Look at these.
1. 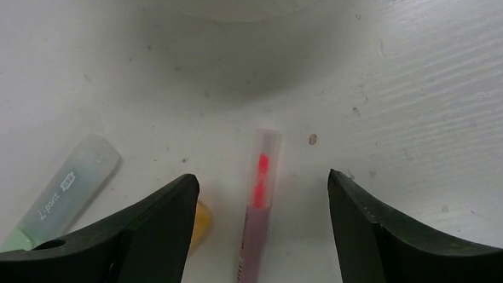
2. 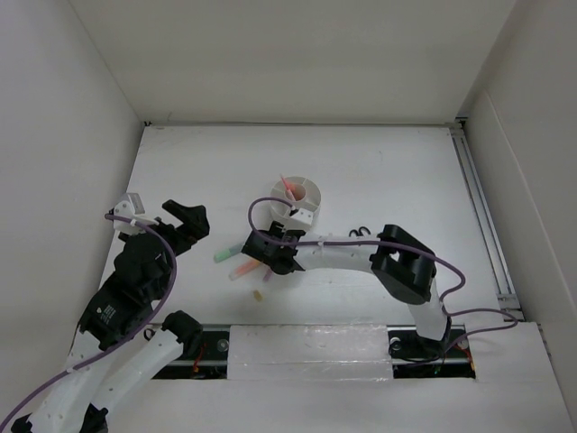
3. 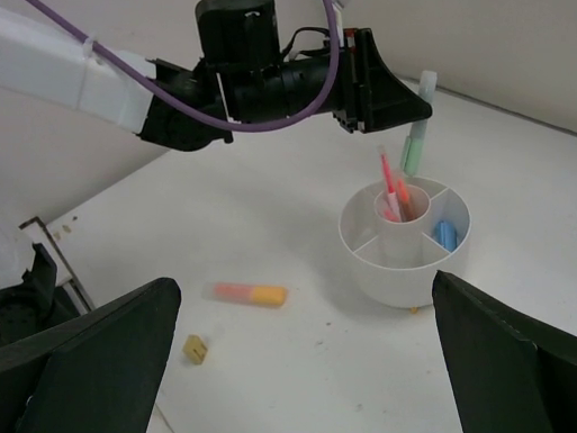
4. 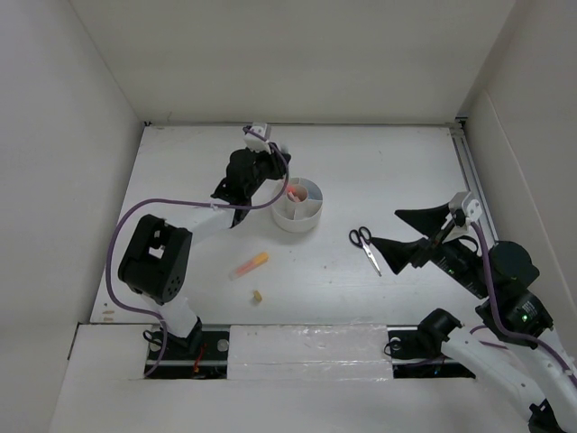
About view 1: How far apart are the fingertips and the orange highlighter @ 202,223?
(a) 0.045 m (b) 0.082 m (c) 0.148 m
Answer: (a) 0.045 m
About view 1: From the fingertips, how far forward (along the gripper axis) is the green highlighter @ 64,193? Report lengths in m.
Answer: 0.014 m
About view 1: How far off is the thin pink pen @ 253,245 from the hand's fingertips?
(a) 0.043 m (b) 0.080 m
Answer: (a) 0.043 m
